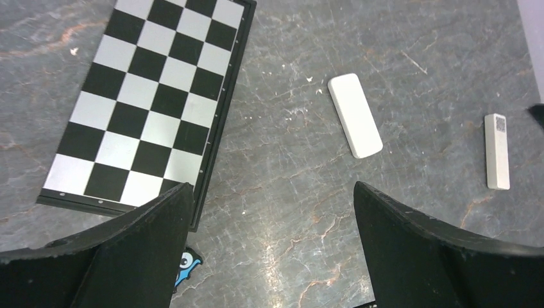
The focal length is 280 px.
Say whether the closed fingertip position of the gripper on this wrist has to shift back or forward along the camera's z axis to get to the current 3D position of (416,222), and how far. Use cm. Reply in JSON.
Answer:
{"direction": "back", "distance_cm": 5.8}

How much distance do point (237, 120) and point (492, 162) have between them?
1.639 feet

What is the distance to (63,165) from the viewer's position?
0.280 meters

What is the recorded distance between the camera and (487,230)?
1.700 ft

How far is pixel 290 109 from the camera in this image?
418 mm

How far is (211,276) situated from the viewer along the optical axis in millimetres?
346

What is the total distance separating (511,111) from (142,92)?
72.3cm

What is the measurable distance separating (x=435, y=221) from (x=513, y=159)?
2.149 ft

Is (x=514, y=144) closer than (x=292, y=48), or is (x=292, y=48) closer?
(x=292, y=48)

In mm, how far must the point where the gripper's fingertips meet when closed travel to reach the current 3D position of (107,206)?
226

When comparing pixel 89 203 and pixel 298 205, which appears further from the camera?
pixel 298 205

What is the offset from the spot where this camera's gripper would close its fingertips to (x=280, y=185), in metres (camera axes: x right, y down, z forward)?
(0.007, 0.024, 0.245)

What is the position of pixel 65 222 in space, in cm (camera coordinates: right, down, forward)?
(-23.4, 7.5, 30.4)

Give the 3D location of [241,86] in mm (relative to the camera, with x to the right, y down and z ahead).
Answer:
(-50, -98, 396)

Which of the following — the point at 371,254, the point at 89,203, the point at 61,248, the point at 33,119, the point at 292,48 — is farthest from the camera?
the point at 292,48

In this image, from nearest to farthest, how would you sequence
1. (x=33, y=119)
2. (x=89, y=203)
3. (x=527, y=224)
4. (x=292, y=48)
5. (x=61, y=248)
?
(x=61, y=248) → (x=89, y=203) → (x=33, y=119) → (x=292, y=48) → (x=527, y=224)

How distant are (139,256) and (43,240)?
295 millimetres

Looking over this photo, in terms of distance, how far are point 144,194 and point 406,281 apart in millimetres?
282

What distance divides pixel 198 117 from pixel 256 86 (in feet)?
0.365

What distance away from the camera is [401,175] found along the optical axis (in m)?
0.468

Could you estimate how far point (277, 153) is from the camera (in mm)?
400

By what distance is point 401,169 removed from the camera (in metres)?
0.471

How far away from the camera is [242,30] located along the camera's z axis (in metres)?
0.370

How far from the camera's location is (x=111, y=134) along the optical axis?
29.9cm

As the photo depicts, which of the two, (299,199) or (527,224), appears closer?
(299,199)

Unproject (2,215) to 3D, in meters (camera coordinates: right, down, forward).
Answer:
(-0.286, 0.064, 0.287)

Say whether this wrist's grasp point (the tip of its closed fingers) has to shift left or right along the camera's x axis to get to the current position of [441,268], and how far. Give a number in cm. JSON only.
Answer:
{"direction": "right", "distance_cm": 4.4}
